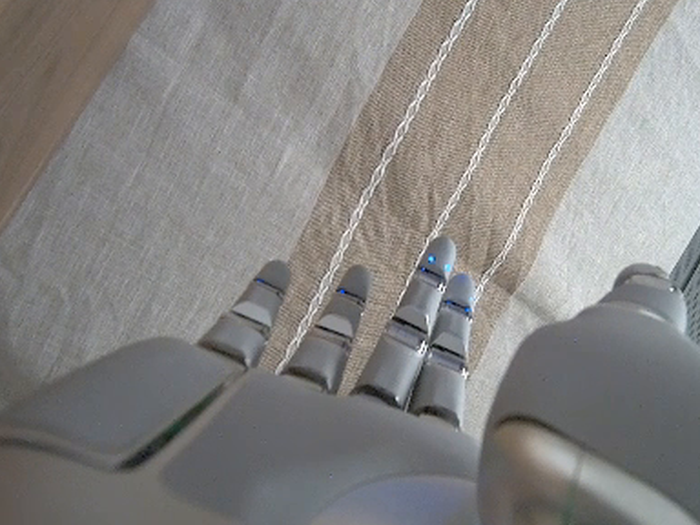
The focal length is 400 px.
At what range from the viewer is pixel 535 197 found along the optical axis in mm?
588

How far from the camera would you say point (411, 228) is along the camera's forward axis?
0.569 metres

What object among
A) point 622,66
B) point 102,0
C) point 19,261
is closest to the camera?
point 102,0

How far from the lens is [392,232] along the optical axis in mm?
567

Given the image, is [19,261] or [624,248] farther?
[624,248]

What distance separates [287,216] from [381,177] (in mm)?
131

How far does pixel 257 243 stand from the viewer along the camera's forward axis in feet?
1.767

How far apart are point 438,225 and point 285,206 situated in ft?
0.676

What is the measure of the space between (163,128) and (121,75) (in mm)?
57

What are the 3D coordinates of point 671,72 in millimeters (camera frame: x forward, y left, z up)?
(605, -529, 293)

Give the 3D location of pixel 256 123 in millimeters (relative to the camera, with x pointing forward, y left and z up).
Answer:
(527, 104, 150)

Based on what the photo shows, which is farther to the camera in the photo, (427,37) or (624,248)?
(624,248)

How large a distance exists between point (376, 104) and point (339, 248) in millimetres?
177

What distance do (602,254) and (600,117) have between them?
20.2 centimetres

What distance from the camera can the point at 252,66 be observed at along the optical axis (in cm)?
52.1

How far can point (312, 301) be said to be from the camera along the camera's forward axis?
556 millimetres

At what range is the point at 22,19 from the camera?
1.156 ft

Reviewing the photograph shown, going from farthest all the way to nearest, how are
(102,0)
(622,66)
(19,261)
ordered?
(622,66) → (19,261) → (102,0)

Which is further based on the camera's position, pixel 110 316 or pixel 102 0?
pixel 110 316

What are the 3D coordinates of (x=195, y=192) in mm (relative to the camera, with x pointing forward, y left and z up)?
(522, 170, 72)

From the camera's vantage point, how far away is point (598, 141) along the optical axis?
1.962 feet

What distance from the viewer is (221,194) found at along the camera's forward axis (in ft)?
1.729

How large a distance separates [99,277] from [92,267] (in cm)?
1.3
